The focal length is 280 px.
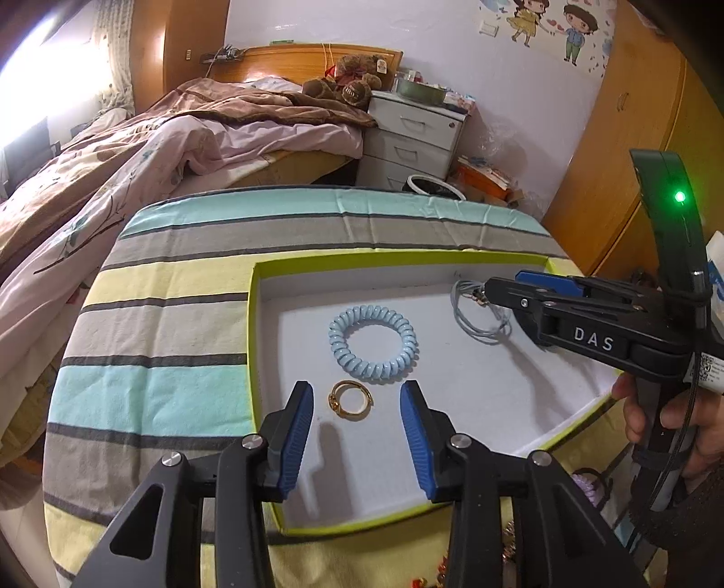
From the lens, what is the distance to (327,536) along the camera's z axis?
0.101 metres

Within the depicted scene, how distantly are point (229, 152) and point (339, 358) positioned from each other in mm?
694

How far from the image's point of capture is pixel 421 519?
11.2cm

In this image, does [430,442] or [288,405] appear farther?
[288,405]

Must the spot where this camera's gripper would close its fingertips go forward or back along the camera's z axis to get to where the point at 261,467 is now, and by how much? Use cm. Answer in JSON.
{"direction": "back", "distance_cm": 6.0}

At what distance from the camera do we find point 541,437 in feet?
0.478

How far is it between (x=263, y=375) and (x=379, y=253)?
0.362 ft

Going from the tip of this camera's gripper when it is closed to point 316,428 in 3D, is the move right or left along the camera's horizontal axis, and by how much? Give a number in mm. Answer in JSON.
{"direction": "left", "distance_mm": 22}

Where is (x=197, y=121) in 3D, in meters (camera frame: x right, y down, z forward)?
(-0.373, -0.449, 0.439)

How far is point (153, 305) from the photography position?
0.163 meters

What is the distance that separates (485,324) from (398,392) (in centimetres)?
9.7

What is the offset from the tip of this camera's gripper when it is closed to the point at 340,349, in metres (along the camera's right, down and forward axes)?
(-0.011, -0.015, 0.033)

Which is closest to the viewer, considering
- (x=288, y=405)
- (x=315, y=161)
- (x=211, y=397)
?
(x=288, y=405)

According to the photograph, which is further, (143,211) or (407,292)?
(143,211)

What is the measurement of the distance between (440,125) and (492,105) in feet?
1.738

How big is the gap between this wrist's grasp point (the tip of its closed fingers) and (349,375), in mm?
28

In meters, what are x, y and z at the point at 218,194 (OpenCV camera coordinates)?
(-0.158, -0.137, 0.261)

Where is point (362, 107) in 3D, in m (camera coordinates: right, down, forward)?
(0.012, -0.876, 0.926)

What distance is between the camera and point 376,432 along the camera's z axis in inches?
5.46

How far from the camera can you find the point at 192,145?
0.432m

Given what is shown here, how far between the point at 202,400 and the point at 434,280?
0.186m

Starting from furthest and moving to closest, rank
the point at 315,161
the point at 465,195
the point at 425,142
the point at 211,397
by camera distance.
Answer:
the point at 465,195 → the point at 425,142 → the point at 315,161 → the point at 211,397

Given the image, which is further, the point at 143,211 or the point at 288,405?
the point at 143,211

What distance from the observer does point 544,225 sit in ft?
4.113

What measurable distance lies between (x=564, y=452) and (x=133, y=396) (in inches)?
11.28

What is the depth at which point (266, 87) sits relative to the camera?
108.6 cm

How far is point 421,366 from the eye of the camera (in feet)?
0.556
